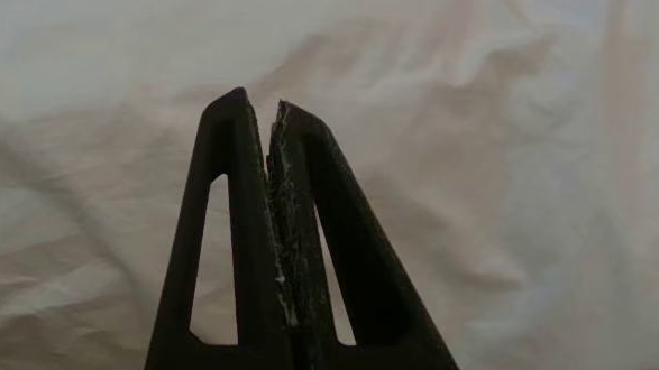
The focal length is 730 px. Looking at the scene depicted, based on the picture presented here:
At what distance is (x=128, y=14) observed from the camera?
14.39 inches

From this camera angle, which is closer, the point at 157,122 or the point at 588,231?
the point at 157,122

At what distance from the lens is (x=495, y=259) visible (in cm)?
38.6

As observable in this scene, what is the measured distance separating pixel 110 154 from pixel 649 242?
26.1 cm

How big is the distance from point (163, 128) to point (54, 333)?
13.6 cm

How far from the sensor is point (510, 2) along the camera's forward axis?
15.57 inches

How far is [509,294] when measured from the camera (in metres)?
0.389

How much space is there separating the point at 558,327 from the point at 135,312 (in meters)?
0.215

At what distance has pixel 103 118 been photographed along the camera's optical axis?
0.338 metres

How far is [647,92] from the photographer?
0.386 metres

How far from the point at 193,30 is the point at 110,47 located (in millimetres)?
43

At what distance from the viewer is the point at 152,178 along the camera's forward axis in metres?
0.346

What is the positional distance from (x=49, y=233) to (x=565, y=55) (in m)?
0.276

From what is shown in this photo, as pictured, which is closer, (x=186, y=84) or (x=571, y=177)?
(x=186, y=84)

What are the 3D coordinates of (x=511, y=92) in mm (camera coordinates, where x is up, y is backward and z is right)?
(47, -380, 88)

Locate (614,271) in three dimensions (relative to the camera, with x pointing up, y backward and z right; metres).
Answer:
(-0.041, -0.377, 0.134)

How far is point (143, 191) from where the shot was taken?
346mm

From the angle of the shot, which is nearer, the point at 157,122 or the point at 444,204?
the point at 157,122

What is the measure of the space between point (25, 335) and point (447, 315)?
228 millimetres

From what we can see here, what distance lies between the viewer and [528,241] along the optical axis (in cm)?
38.3

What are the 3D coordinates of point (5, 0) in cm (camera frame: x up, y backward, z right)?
(9.9, -36.5, -17.5)
